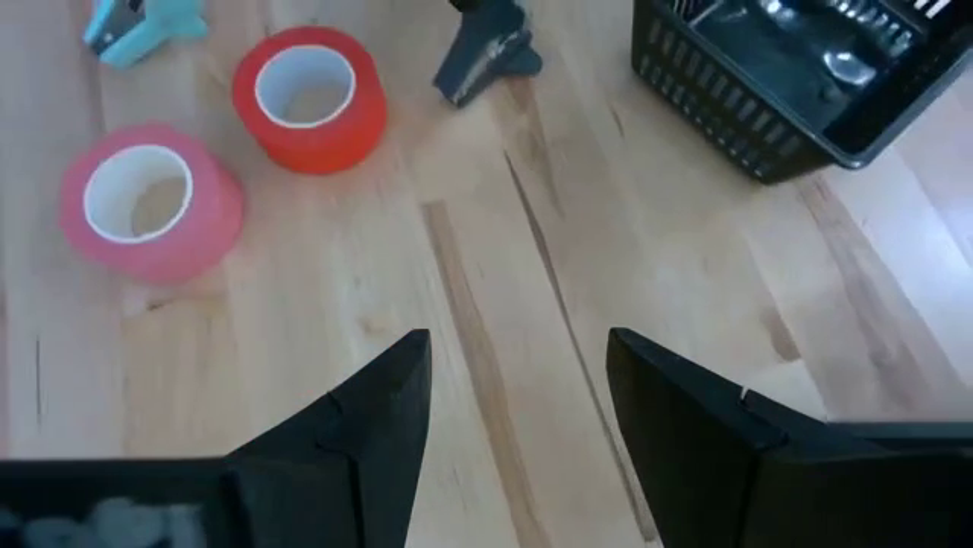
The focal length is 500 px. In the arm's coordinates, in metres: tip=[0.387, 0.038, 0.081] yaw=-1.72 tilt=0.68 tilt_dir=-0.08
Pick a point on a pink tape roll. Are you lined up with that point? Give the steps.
Pink tape roll: pixel (146, 154)
Going straight down, the gripper lands at: (522, 392)
Error right in the image ≈ -0.154 m
Error up in the image ≈ 0.094 m
Image right, in the arm's axes = (cos(yaw), sin(yaw)) = (cos(-1.72), sin(-1.72)) = (-0.149, -0.989)
Image up, in the arm's axes = (-sin(yaw), cos(yaw)) = (0.989, -0.149)
Move = error right × image right + error up × image up = -0.154 × (-0.149, -0.989) + 0.094 × (0.989, -0.149) = (0.116, 0.138) m
New position = tip + move = (0.387, 0.038) + (0.116, 0.138) = (0.503, 0.176) m
Distance to move = √(0.116² + 0.138²) = 0.180 m
Lined up (within 0.02 m)? 0.180 ≥ 0.02, so no
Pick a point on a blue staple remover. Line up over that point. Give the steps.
Blue staple remover: pixel (133, 23)
Going straight down, the gripper lands at: (522, 392)
Error right in the image ≈ -0.179 m
Error up in the image ≈ 0.166 m
Image right, in the arm's axes = (cos(yaw), sin(yaw)) = (cos(-1.72), sin(-1.72)) = (-0.149, -0.989)
Image up, in the arm's axes = (-sin(yaw), cos(yaw)) = (0.989, -0.149)
Move = error right × image right + error up × image up = -0.179 × (-0.149, -0.989) + 0.166 × (0.989, -0.149) = (0.191, 0.152) m
New position = tip + move = (0.387, 0.038) + (0.191, 0.152) = (0.578, 0.190) m
Distance to move = √(0.191² + 0.152²) = 0.244 m
Lined up to begin with (within 0.02 m)? 0.244 ≥ 0.02, so no
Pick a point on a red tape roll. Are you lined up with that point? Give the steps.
Red tape roll: pixel (309, 58)
Going straight down, the gripper lands at: (522, 392)
Error right in the image ≈ -0.091 m
Error up in the image ≈ 0.142 m
Image right, in the arm's axes = (cos(yaw), sin(yaw)) = (cos(-1.72), sin(-1.72)) = (-0.149, -0.989)
Image up, in the arm's axes = (-sin(yaw), cos(yaw)) = (0.989, -0.149)
Move = error right × image right + error up × image up = -0.091 × (-0.149, -0.989) + 0.142 × (0.989, -0.149) = (0.154, 0.069) m
New position = tip + move = (0.387, 0.038) + (0.154, 0.069) = (0.541, 0.107) m
Distance to move = √(0.154² + 0.069²) = 0.169 m
Lined up (within 0.02 m)? 0.169 ≥ 0.02, so no
